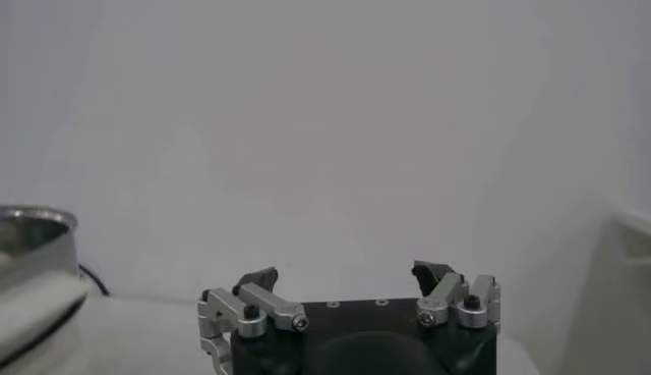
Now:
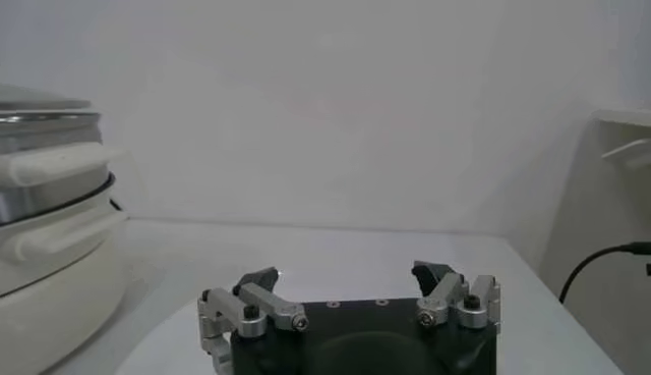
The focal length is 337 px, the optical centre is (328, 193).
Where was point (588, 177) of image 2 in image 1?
[607, 279]
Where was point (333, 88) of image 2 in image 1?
[333, 175]
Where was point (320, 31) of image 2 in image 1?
[321, 117]
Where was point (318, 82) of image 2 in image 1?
[318, 168]
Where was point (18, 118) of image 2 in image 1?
out of view
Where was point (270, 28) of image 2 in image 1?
[268, 112]
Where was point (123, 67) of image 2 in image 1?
[113, 143]
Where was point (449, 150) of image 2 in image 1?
[456, 244]
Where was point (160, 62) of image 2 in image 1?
[151, 140]
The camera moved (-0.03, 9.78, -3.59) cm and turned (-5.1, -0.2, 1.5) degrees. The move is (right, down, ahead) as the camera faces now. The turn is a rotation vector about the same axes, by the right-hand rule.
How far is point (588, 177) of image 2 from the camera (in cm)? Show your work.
In image 1: (607, 279)
Lens distortion: small
Corrected for the turn = (607, 279) rotated by (5.1, 0.2, -1.5) degrees = (606, 241)
Disparity in y = 241 - 177 = 64 px
Pixels from centre = 241 - 193 = 48 px
Depth = (focal length × move down - pixels from centre × move ahead) / disparity = (337 × 9.78 - 48 × (-3.59)) / 64 = (3295.86 - (-172.32)) / 64 = 3468.18 / 64 = 54.2 cm
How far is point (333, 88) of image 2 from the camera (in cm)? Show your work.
In image 1: (333, 175)
Lens distortion: small
Corrected for the turn = (333, 175) rotated by (5.1, 0.2, -1.5) degrees = (333, 145)
Disparity in y = 145 - 88 = 57 px
Pixels from centre = 145 - 193 = -48 px
Depth = (focal length × move down - pixels from centre × move ahead) / disparity = (337 × 9.78 - (-48) × (-3.59)) / 57 = (3295.86 - 172.32) / 57 = 3123.54 / 57 = 54.8 cm
